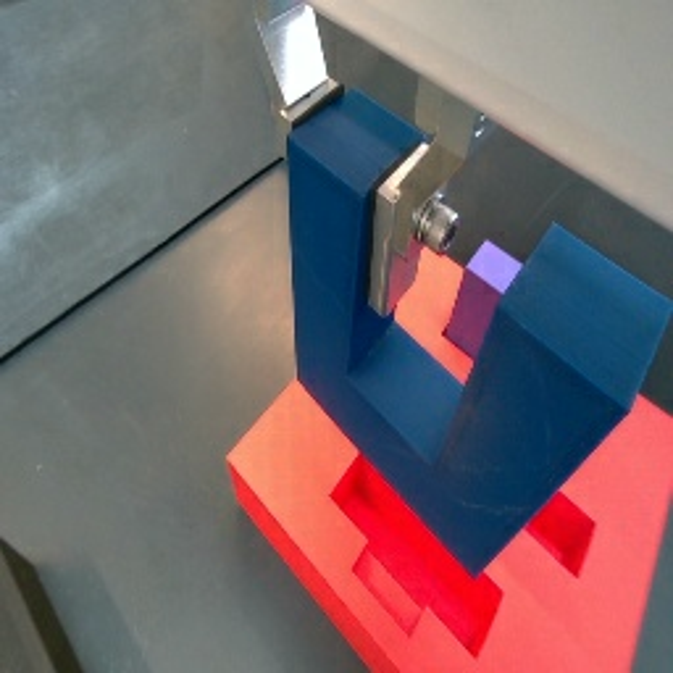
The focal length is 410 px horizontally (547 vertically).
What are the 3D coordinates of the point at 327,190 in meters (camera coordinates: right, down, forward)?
(0.000, -0.033, 0.122)

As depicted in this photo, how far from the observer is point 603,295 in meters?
0.098

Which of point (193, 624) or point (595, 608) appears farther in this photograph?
point (193, 624)

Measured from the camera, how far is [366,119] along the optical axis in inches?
5.12

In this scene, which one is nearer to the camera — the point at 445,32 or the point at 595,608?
the point at 445,32

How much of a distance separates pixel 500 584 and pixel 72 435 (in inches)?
12.73

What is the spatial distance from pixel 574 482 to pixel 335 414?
0.183 meters

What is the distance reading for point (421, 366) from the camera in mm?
170

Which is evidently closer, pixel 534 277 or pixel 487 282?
pixel 534 277

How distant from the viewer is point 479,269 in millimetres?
282

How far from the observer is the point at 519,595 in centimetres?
23.2

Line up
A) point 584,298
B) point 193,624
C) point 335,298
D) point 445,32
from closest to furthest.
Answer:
point 445,32 → point 584,298 → point 335,298 → point 193,624

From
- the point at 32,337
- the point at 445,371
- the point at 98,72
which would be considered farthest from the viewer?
the point at 98,72

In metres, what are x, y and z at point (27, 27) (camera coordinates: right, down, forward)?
(-0.281, -0.216, 0.380)

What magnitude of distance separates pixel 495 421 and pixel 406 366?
2.22 inches

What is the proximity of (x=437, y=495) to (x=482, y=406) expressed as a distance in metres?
0.051

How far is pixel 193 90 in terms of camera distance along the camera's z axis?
462mm

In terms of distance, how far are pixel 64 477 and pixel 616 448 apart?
402 mm

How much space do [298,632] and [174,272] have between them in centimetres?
28.4

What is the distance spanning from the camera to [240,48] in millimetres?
499

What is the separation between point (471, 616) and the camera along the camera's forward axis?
10.41 inches

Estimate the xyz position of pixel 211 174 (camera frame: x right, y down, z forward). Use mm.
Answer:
(-134, -138, 467)

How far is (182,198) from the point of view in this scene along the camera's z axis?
0.447 metres
